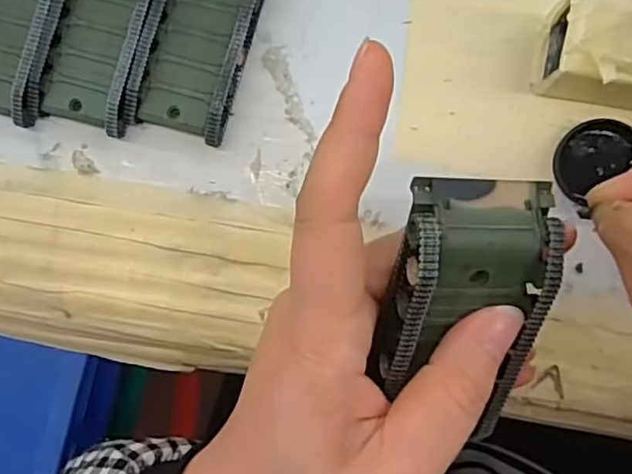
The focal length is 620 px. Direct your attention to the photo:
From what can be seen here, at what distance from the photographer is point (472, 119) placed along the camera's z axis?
0.869 ft

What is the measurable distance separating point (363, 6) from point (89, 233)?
0.156m

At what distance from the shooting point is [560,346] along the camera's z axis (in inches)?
10.17

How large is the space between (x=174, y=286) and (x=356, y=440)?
11.4 cm

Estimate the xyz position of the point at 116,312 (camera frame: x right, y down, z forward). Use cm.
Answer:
(-8.6, 3.2, 26.2)

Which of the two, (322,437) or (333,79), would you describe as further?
(333,79)

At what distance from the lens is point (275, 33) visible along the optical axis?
10.61 inches

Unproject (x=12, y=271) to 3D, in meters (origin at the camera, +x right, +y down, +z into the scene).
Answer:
(-0.134, 0.015, 0.265)

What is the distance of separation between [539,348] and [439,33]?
0.137 m

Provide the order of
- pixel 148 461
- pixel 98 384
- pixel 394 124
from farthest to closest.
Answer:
pixel 98 384, pixel 394 124, pixel 148 461

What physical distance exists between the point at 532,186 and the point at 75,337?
0.201 m

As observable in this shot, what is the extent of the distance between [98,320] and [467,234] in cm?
16.7

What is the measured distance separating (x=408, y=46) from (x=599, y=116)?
82 millimetres

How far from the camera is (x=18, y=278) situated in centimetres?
26.4

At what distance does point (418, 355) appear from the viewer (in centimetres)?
18.8

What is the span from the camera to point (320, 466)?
0.172 metres

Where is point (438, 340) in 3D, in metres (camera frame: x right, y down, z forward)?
(0.036, 0.030, 0.189)

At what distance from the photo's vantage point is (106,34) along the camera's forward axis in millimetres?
266

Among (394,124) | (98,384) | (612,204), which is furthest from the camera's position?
(98,384)

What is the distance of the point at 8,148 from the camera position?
274 mm

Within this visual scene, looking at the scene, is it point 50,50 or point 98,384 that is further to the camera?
point 98,384

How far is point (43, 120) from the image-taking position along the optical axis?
0.275 metres
